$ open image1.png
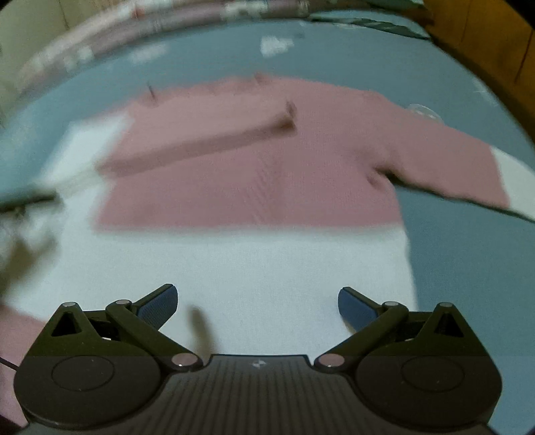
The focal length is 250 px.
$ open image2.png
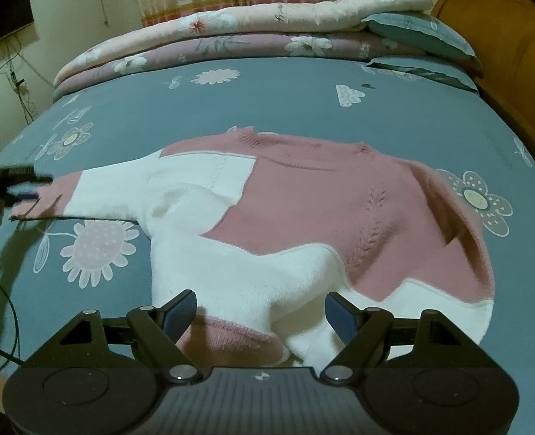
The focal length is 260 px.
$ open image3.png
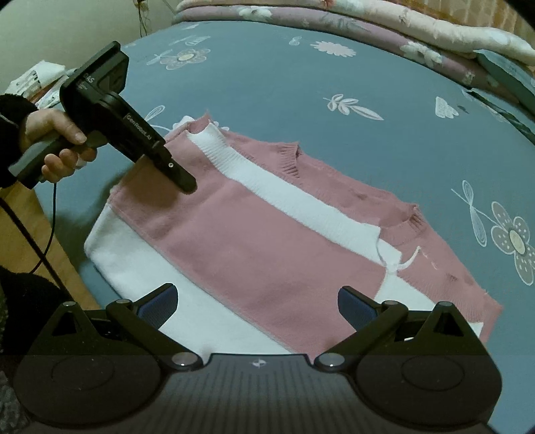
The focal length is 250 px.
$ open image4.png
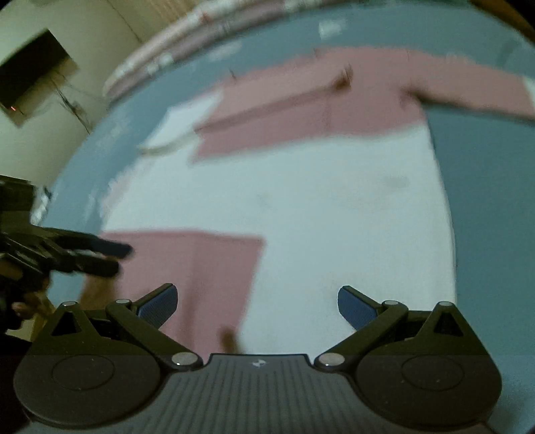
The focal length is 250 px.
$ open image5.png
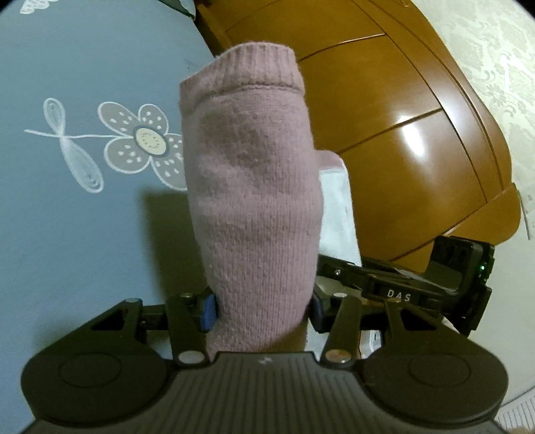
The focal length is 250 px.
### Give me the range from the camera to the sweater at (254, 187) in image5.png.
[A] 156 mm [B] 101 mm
[B] 101 mm

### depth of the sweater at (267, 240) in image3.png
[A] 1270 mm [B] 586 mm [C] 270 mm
[C] 270 mm

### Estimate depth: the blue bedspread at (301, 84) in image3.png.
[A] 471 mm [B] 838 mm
[A] 471 mm

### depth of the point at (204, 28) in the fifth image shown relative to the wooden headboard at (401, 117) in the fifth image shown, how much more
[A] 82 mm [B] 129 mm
[B] 129 mm

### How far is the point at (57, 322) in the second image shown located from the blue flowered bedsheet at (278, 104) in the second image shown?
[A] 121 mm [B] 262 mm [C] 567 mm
[C] 567 mm

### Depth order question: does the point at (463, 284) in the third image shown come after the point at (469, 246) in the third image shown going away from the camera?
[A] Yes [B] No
[B] No

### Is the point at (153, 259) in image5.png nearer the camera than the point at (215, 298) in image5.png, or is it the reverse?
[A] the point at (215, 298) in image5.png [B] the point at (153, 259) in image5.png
[A] the point at (215, 298) in image5.png

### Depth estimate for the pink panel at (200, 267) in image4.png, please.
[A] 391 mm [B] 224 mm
[B] 224 mm

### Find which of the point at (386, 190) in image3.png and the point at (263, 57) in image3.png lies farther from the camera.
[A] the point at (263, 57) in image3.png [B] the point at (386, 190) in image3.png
[A] the point at (263, 57) in image3.png

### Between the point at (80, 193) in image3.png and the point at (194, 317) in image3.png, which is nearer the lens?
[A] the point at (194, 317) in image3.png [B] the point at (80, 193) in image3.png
[A] the point at (194, 317) in image3.png

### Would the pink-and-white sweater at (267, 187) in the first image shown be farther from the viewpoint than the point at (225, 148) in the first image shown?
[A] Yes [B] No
[B] No

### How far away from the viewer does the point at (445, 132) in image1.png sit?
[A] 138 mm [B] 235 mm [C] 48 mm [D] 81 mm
[B] 235 mm

